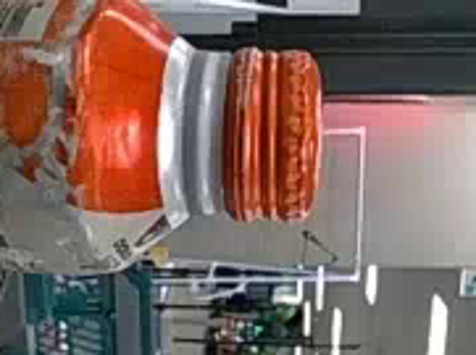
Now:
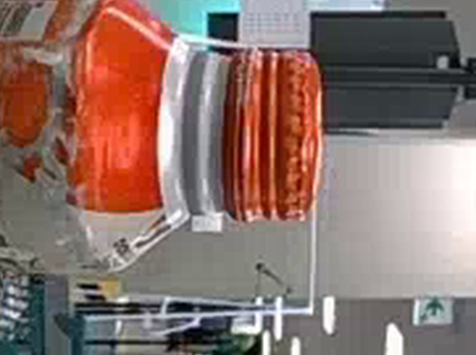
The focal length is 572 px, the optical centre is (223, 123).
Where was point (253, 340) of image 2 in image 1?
[295, 310]
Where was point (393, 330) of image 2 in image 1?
[437, 300]
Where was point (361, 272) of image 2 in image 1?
[406, 241]
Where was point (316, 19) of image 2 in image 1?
out of view
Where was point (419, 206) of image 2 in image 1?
[469, 175]
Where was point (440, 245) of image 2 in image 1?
out of view
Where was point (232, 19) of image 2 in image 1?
out of view
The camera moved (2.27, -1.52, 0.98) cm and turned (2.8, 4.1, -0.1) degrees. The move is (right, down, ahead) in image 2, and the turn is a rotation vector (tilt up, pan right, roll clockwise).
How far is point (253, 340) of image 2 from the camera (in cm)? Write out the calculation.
Same point in image 1: (295, 310)
Lens distortion: small
Corrected for the turn = (295, 310) rotated by (-2.8, -4.1, 0.1) degrees = (254, 340)
Disparity in x = 254 - 253 = 1 px, too small to triangulate
Estimated depth ~ 725.7 cm
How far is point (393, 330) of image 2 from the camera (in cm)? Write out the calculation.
Same point in image 1: (437, 300)
Lens distortion: small
Corrected for the turn = (437, 300) rotated by (-2.8, -4.1, 0.1) degrees = (394, 327)
Disparity in y = 327 - 330 = -3 px, too small to triangulate
Estimated depth ~ 453.3 cm
